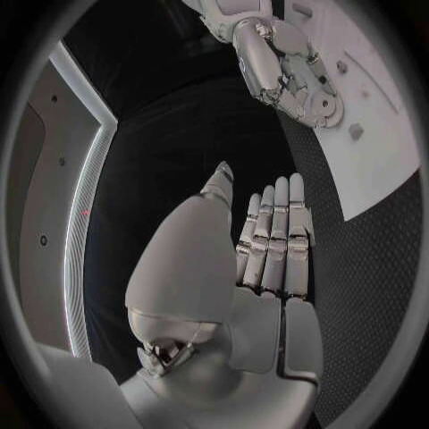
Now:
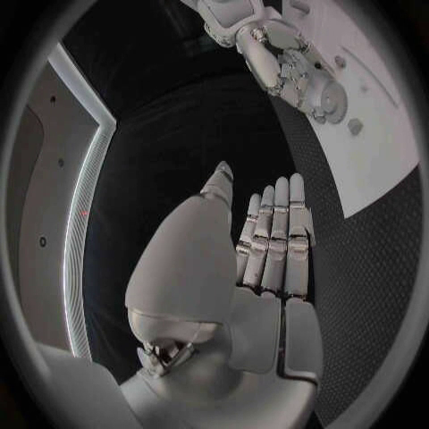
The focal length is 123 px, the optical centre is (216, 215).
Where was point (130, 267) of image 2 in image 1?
[130, 267]
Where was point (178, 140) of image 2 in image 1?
[179, 141]
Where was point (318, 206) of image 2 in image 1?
[318, 208]
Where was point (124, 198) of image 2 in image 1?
[125, 198]
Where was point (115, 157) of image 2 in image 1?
[116, 157]
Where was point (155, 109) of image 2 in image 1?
[156, 109]
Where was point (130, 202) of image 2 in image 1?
[130, 202]
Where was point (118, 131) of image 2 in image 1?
[119, 132]
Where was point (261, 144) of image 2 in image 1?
[262, 145]
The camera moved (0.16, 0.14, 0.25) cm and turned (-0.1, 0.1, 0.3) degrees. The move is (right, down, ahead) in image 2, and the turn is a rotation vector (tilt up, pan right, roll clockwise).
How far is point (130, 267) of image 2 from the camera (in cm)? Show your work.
In image 1: (130, 267)
Lens distortion: too large to triangulate
Depth by eye ≈ 66.0 cm
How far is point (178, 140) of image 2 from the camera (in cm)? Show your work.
In image 1: (179, 141)
Lens distortion: too large to triangulate
Depth by eye ≈ 86.9 cm
